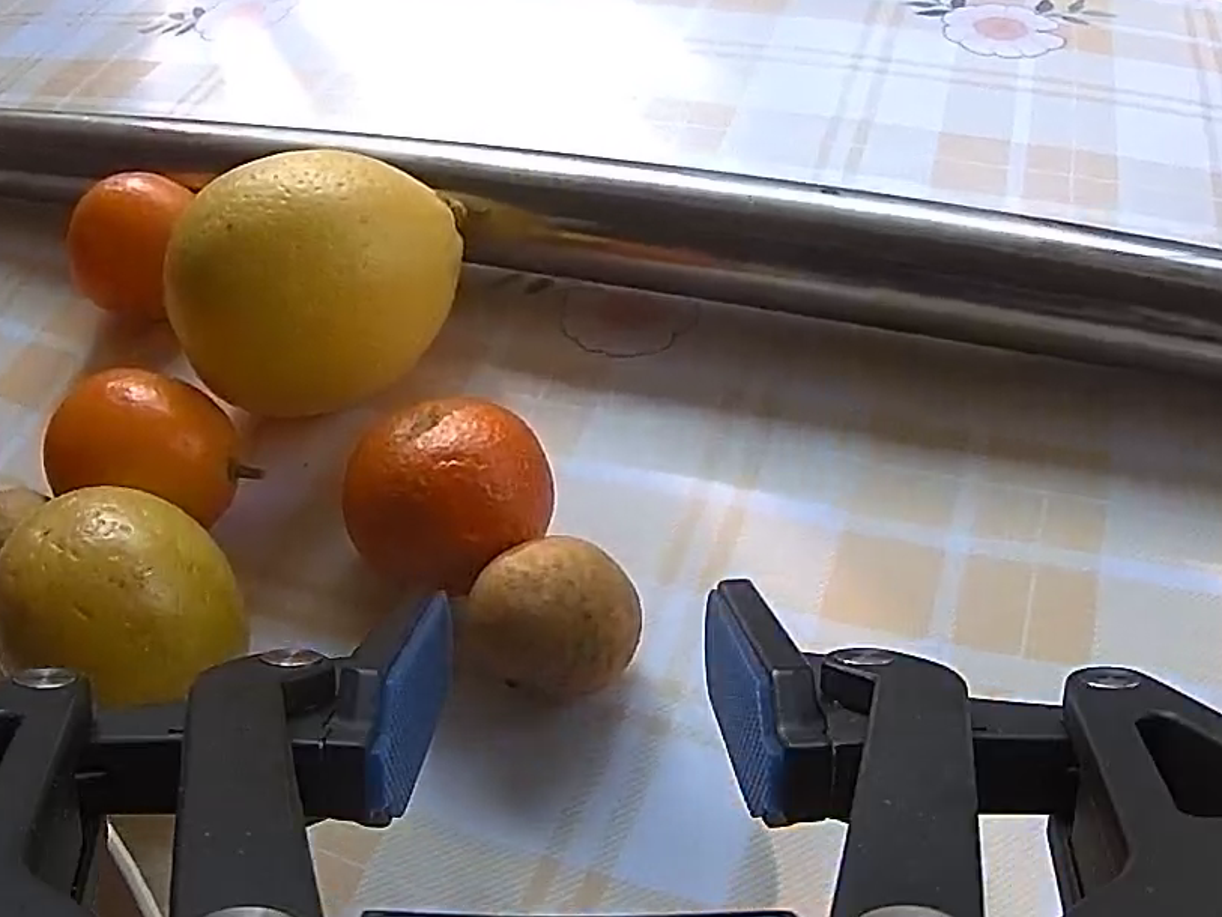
> Need the closer of the brown round fruit seen at (550, 612) and the long metal pipe seen at (692, 233) to the camera.
(A) the long metal pipe (B) the brown round fruit
B
> Tell me how far it is between the brown round fruit seen at (550, 612) and the long metal pipe seen at (692, 233).
(A) 4.6 centimetres (B) 9.4 centimetres
B
> How wide is the brown round fruit seen at (550, 612) from the gripper's point of view?
(A) 2.8 centimetres (B) 4.3 centimetres
A
